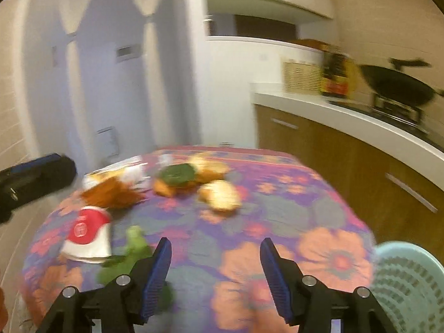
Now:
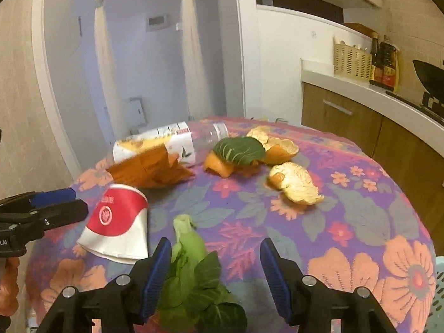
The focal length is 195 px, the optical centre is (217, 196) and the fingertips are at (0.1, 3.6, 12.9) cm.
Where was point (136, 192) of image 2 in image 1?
[101, 211]
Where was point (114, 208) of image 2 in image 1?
[86, 224]
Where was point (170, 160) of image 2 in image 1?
[123, 187]
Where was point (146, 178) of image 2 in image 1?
[108, 201]
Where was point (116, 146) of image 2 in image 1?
[86, 178]
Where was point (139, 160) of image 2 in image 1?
[103, 188]
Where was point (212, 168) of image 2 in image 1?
[159, 190]
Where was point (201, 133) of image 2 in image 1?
[153, 163]
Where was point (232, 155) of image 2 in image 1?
[171, 179]
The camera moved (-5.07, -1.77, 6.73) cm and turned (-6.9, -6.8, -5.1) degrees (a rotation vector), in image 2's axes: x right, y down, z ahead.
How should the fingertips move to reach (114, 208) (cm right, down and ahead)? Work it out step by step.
In image 1: (86, 224)
Lens distortion: too large to triangulate
Estimated depth ≈ 18.2 cm
Right of the camera ≈ -10.7 cm
Down from the camera ≈ 1.3 cm
From the fingertips = (right, down, depth) - fingertips = (-10.7, 1.3, 18.2) - (0.1, 3.6, 12.9) = (-10.8, -2.3, 5.3) cm
If I closed now, would that point be between the fingertips? no
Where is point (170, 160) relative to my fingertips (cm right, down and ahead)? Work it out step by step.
In image 1: (123, 187)
Lens distortion: too large to triangulate
Estimated depth ≈ 20.5 cm
Right of the camera ≈ -5.1 cm
Down from the camera ≈ -3.8 cm
From the fingertips = (right, down, depth) - fingertips = (-5.1, -3.8, 20.5) - (0.1, 3.6, 12.9) = (-5.2, -7.4, 7.6) cm
If I closed now, would that point be between the fingertips? no
